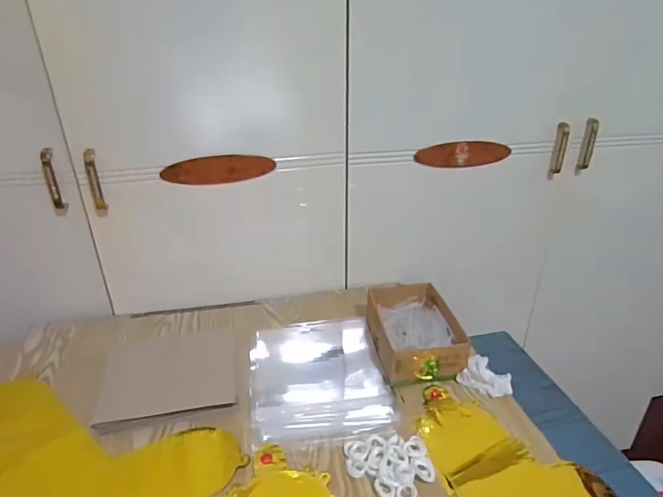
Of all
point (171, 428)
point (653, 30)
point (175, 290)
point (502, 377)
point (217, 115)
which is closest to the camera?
point (171, 428)

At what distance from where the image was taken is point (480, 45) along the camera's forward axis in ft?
3.195

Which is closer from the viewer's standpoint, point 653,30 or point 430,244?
point 430,244

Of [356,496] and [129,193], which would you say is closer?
[356,496]

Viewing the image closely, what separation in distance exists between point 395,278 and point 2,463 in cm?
72.1

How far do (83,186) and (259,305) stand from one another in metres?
0.383

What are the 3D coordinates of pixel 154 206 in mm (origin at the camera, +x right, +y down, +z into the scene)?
(-313, -75, 804)

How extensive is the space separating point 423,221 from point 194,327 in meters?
0.500

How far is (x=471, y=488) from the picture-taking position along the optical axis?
551 mm

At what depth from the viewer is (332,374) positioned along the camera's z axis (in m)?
0.743

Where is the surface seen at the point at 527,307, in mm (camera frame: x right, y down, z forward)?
(464, 139, 1079)

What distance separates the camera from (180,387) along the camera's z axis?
0.651 metres

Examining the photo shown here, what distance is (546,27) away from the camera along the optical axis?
925mm

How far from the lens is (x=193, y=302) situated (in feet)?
2.914

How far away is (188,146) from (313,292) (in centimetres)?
38.4

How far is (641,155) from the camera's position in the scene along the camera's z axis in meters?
1.270

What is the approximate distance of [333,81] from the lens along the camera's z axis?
0.793 m

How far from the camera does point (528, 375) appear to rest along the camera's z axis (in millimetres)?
763

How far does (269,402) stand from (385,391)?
0.178 metres

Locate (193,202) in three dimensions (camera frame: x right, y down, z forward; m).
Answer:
(-0.249, -0.084, 0.824)

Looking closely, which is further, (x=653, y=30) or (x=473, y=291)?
(x=653, y=30)

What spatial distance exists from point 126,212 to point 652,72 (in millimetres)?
1335

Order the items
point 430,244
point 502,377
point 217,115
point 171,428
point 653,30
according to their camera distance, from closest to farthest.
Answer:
1. point 171,428
2. point 502,377
3. point 217,115
4. point 430,244
5. point 653,30
